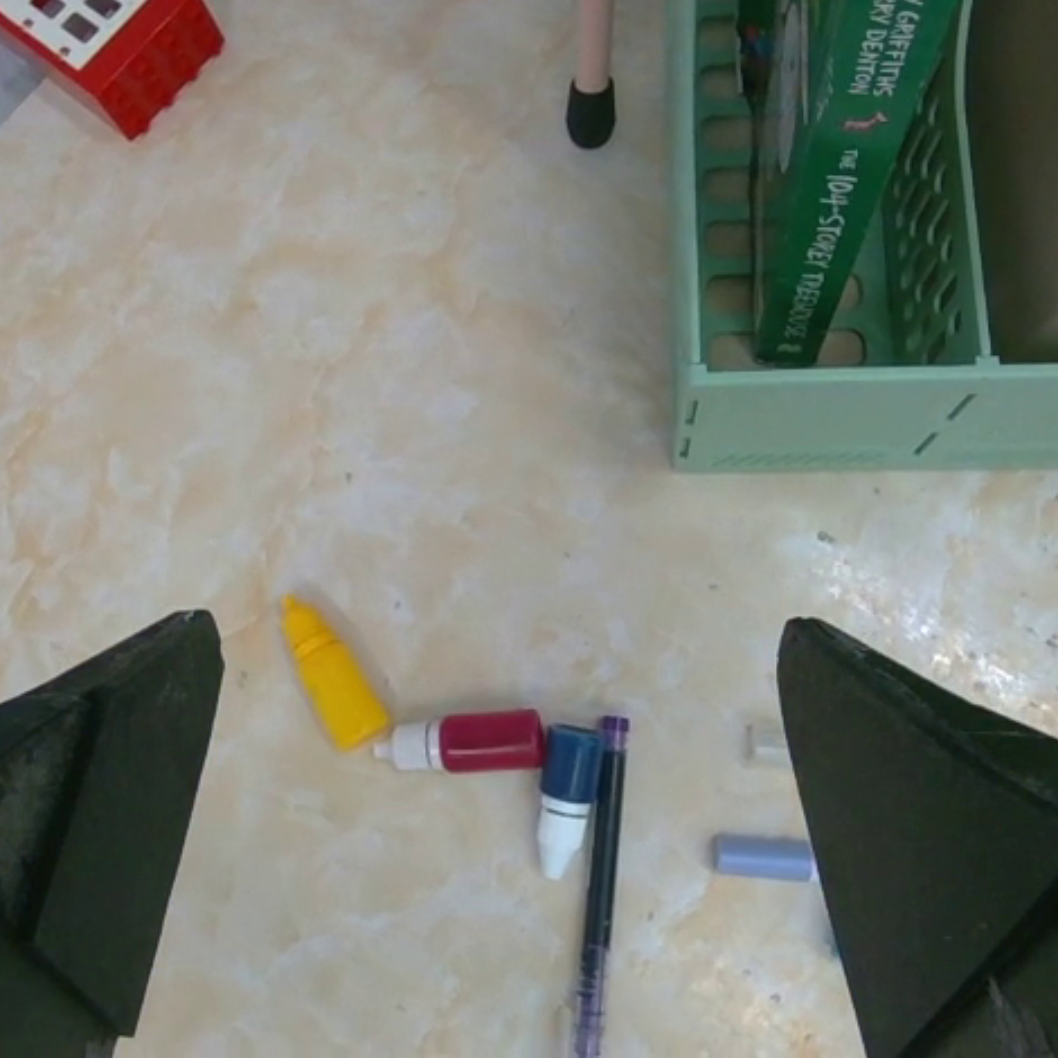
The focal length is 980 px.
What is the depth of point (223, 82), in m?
0.434
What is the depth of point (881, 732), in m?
0.110
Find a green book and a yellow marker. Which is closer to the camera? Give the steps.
Green book: pixel (863, 28), depth ≈ 20.3 cm
Yellow marker: pixel (352, 714), depth ≈ 34.6 cm
Depths: 20.3 < 34.6
Answer: green book
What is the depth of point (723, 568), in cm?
35.5
